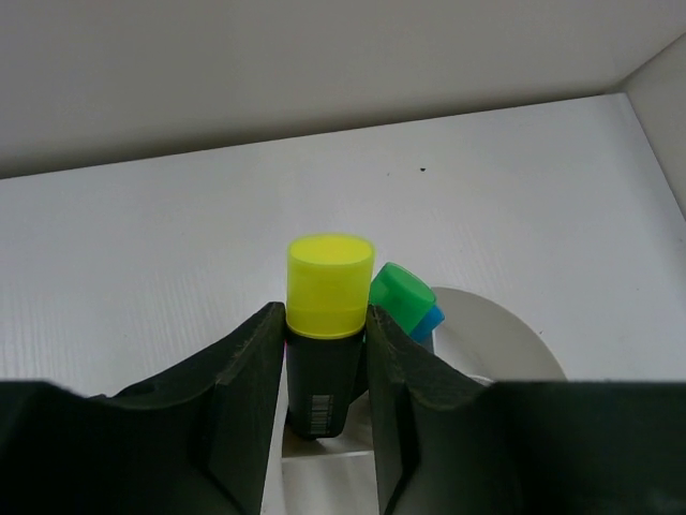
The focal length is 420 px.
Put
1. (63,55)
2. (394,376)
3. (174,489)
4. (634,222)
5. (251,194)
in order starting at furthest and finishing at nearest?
1. (634,222)
2. (251,194)
3. (63,55)
4. (394,376)
5. (174,489)

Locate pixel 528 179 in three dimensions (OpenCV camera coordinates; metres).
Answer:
(0.159, -0.071, 0.348)

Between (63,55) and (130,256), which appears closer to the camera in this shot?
(63,55)

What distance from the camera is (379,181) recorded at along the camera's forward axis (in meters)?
0.32

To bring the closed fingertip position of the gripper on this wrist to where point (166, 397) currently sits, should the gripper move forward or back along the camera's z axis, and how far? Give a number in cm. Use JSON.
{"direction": "back", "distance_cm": 8.3}

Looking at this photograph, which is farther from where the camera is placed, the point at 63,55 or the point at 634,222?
the point at 634,222

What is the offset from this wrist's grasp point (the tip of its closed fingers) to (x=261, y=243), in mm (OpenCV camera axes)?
(-48, -32, 140)

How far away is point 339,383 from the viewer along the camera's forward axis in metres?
0.14

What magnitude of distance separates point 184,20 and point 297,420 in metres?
0.19

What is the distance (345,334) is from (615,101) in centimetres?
40.4

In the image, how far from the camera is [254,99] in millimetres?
276

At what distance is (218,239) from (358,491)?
7.15 inches

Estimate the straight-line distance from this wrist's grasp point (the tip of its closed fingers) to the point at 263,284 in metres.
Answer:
0.14

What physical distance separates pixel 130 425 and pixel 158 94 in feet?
0.81

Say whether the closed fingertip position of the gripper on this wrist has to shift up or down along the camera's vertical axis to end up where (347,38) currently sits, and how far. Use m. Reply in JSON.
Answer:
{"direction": "up", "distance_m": 0.149}

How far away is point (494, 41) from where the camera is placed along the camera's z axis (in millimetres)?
281

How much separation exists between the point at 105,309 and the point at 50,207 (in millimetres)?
78

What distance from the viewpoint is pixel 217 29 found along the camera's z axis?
0.21 m

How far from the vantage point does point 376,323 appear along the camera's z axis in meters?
0.12

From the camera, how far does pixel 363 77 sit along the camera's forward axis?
0.28m

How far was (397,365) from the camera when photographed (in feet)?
0.29

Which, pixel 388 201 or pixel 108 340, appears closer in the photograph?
pixel 108 340

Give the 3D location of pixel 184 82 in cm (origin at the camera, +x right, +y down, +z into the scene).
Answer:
(-9.0, -10.6, 24.3)

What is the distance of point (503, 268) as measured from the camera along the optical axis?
32.1 centimetres

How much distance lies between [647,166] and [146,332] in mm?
438

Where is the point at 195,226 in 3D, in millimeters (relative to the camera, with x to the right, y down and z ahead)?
(-97, -25, 284)

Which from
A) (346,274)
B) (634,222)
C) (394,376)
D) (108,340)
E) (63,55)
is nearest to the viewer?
(394,376)
